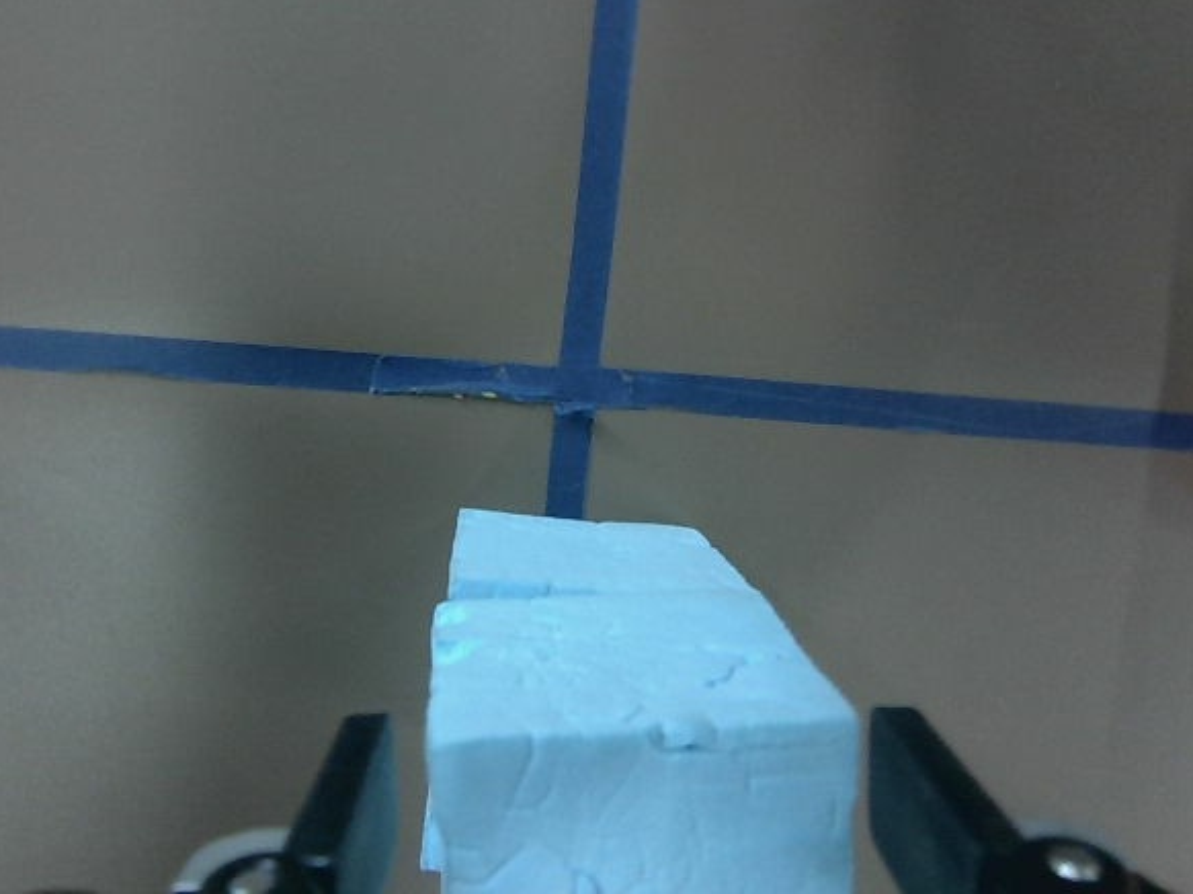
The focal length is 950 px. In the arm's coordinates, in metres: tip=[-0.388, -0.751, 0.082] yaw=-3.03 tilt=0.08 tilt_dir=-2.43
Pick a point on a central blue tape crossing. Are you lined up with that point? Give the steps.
Central blue tape crossing: at (591, 314)
Where the gripper would land: (626, 746)
Error right in the picture ≈ 0.003 m
Error up in the picture ≈ 0.075 m
Picture right, in the arm's axes = (cos(yaw), sin(yaw)) = (cos(-3.03), sin(-3.03)) = (-0.994, -0.111)
Picture up, in the arm's axes = (-sin(yaw), cos(yaw)) = (0.111, -0.994)
Move = error right · picture right + error up · picture up = 0.003 · (-0.994, -0.111) + 0.075 · (0.111, -0.994) = (0.005, -0.075) m
Goal = tip + move = (-0.388, -0.751) + (0.005, -0.075) = (-0.383, -0.826) m
Length of the move = √(0.005² + (-0.075)²) = 0.075 m
Lined up (within 0.02 m)? 0.075 ≥ 0.02, so no
